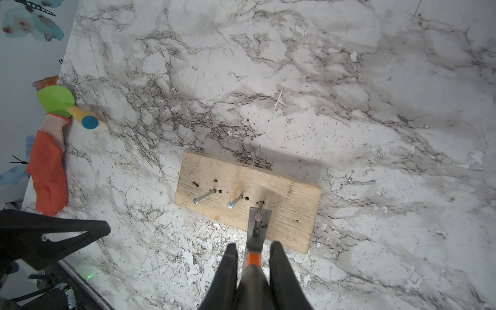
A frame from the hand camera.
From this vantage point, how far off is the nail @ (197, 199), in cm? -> Approx. 20.3 centimetres.
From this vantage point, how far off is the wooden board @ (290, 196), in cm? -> Approx. 21.8 centimetres.
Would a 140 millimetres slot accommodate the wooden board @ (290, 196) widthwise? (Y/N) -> Y.
